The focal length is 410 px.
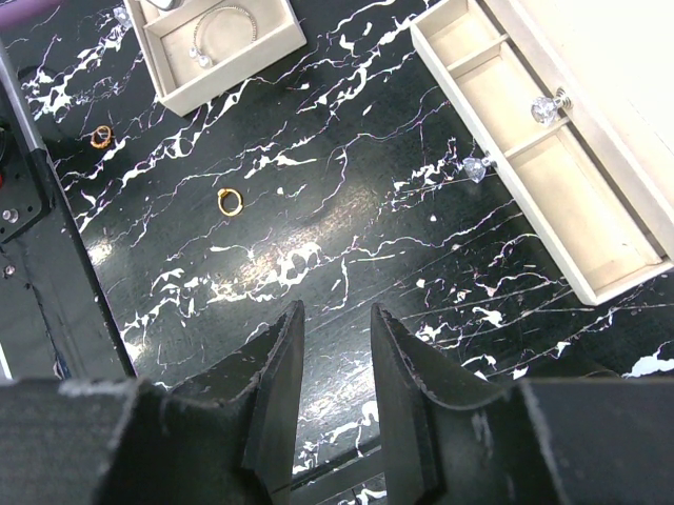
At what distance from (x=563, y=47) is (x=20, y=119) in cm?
50.3

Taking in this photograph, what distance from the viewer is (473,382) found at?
0.256ft

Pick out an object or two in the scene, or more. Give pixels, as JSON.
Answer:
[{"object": "clear faceted stud", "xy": [474, 169]}]

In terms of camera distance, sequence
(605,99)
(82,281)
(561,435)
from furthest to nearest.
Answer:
(82,281)
(605,99)
(561,435)

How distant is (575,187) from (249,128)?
10.17 inches

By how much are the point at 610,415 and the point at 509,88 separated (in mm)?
308

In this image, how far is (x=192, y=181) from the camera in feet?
1.200

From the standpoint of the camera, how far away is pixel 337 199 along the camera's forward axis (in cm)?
32.8

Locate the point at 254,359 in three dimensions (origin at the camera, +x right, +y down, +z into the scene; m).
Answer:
(-0.019, 0.023, 0.092)

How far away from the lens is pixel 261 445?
69 mm

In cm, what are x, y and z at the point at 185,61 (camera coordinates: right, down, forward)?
(-14.2, -17.9, 37.5)

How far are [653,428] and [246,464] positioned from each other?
50mm

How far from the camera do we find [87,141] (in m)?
0.403

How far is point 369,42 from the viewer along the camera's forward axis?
332 mm

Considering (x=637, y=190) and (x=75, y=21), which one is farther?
(x=75, y=21)

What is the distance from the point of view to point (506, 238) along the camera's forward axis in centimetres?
29.1

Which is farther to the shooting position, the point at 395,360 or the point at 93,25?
the point at 93,25

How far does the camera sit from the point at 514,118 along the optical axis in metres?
0.290
